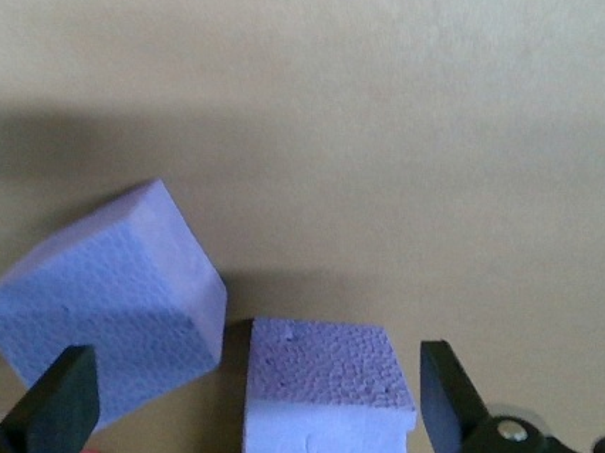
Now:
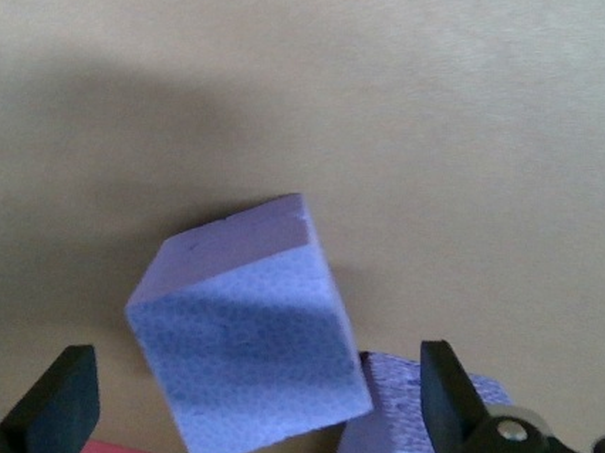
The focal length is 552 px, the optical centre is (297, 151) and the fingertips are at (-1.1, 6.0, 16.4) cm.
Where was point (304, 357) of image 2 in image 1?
[142, 323]
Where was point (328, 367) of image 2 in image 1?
[167, 329]
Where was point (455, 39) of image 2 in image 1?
[275, 10]
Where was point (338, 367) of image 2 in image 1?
[176, 328]
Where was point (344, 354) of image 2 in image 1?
[178, 315]
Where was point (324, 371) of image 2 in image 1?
[163, 334]
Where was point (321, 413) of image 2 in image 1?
[170, 375]
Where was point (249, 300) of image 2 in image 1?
[81, 279]
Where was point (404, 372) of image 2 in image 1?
[285, 332]
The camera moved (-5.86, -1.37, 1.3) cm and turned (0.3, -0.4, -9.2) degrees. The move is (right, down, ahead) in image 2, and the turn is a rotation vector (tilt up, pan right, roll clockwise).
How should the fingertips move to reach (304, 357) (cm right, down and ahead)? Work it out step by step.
Same point in image 1: (142, 323)
Lens distortion: small
Without the rotation = (142, 323) rotated by (-0.3, 0.4, 9.2) degrees = (120, 299)
Shift in x = 120 - 304 = -184 px
Pixels from centre = 120 - 297 = -177 px
Depth = (focal length * move right - pixels from centre * move ahead) / shift = (552 * (-5.86) - (-177) * 1.3) / (-184) = (-3234.72 - (-230.1)) / (-184) = -3004.62 / (-184) = 16.3 cm
Right of the camera = (x - centre x) * depth / focal length = (304 - 297) * 16.3 / 552 = 0.2 cm
Down from the camera = (y - centre y) * depth / focal length = (357 - 151) * 16.3 / 552 = 6.1 cm
From the fingertips = (right, down, depth) - fingertips = (0.2, 6.1, 16.3) - (-1.1, 6.0, 16.4) = (1.3, 0.1, -0.1) cm
Between the fingers? yes
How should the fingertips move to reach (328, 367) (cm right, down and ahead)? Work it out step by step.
Same point in image 1: (167, 329)
Lens distortion: small
Without the rotation = (167, 329) rotated by (-0.3, 0.4, 9.2) degrees = (144, 309)
Shift in x = 144 - 328 = -184 px
Pixels from centre = 144 - 297 = -153 px
Depth = (focal length * move right - pixels from centre * move ahead) / shift = (552 * (-5.86) - (-153) * 1.3) / (-184) = (-3234.72 - (-198.9)) / (-184) = -3035.82 / (-184) = 16.5 cm
Right of the camera = (x - centre x) * depth / focal length = (328 - 297) * 16.5 / 552 = 0.9 cm
Down from the camera = (y - centre y) * depth / focal length = (367 - 151) * 16.5 / 552 = 6.5 cm
From the fingertips = (right, down, depth) - fingertips = (0.9, 6.5, 16.5) - (-1.1, 6.0, 16.4) = (2.0, 0.5, 0.1) cm
Between the fingers? maybe
